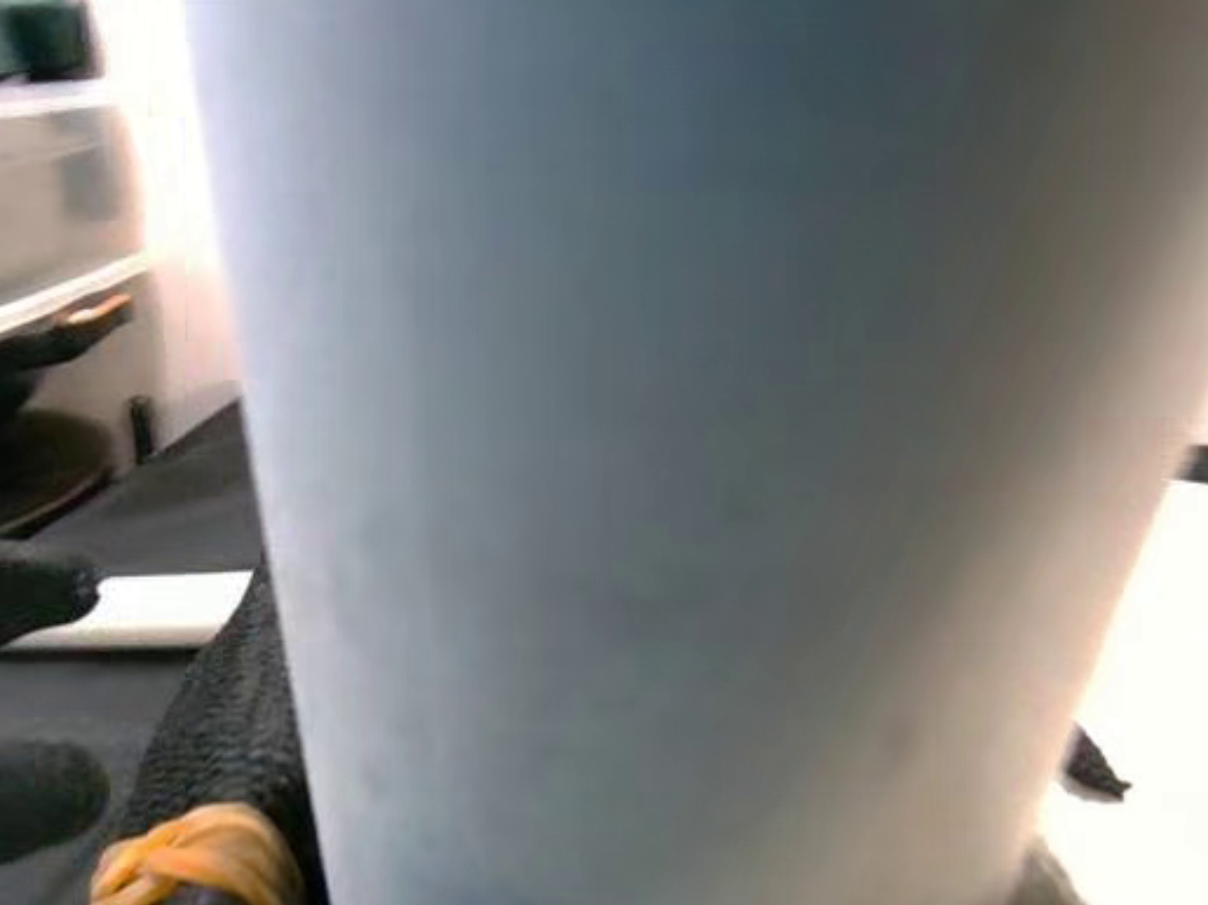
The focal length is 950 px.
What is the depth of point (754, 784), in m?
0.05
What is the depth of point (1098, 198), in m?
0.04
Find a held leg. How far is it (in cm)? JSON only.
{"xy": [672, 411], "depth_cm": 4.3}
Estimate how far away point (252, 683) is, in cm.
6.9
